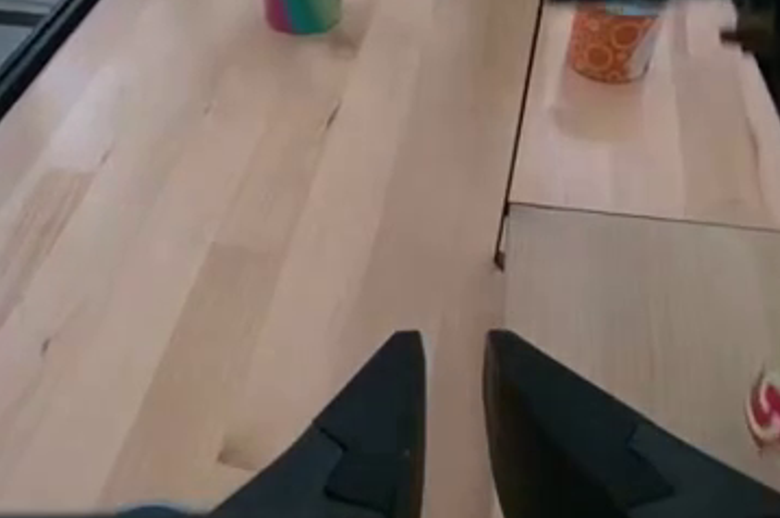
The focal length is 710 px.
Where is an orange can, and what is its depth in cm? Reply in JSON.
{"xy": [617, 25], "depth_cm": 48.4}
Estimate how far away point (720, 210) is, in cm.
43.0
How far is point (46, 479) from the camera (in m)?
0.308
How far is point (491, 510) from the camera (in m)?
0.300
